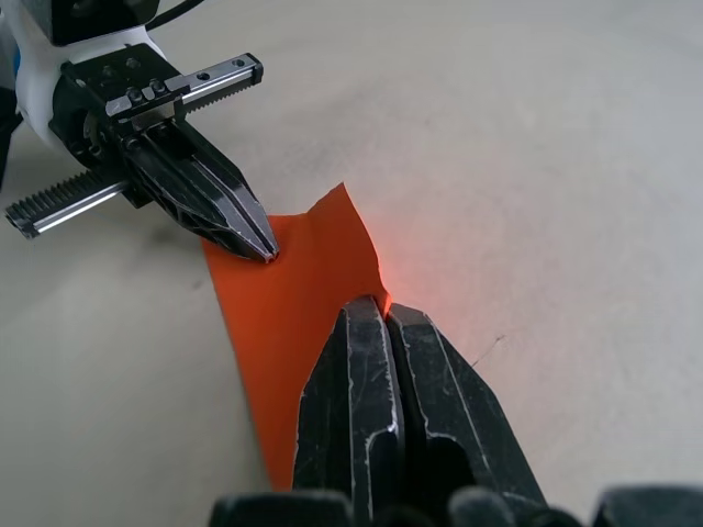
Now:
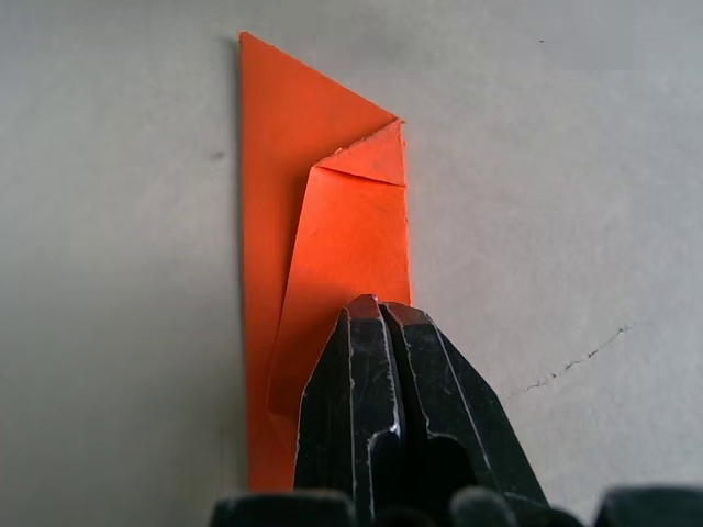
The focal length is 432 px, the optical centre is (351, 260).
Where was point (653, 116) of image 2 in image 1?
[547, 159]
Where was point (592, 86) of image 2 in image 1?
[491, 150]
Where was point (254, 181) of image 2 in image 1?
[229, 302]
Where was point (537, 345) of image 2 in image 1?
hidden
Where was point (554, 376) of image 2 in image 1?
hidden
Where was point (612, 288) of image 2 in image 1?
[513, 317]
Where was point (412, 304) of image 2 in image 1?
hidden
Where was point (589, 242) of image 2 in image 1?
[491, 282]
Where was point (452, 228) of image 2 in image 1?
hidden
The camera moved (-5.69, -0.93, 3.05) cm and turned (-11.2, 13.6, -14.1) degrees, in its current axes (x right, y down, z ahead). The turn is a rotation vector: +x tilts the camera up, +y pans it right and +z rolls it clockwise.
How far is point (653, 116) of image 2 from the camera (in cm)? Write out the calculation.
Match in image 1: (547, 159)
Lens distortion: small
Corrected for the turn = (547, 159) rotated by (11.2, -13.6, 14.1) degrees = (469, 116)
Parallax in x = 469 - 653 = -184 px
Pixels from centre = 469 - 351 = 118 px
Depth = (focal length · move right - pixels from centre · move ahead) / parallax = (432 · (-5.69) - 118 · 3.05) / (-184) = (-2458.08 - 359.9) / (-184) = -2817.98 / (-184) = 15.3 cm
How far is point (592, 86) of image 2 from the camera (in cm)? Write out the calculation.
Match in image 1: (491, 150)
Lens distortion: small
Corrected for the turn = (491, 150) rotated by (11.2, -13.6, 14.1) degrees = (423, 90)
Parallax in x = 423 - 592 = -169 px
Pixels from centre = 423 - 351 = 72 px
Depth = (focal length · move right - pixels from centre · move ahead) / parallax = (432 · (-5.69) - 72 · 3.05) / (-169) = (-2458.08 - 219.6) / (-169) = -2677.68 / (-169) = 15.8 cm
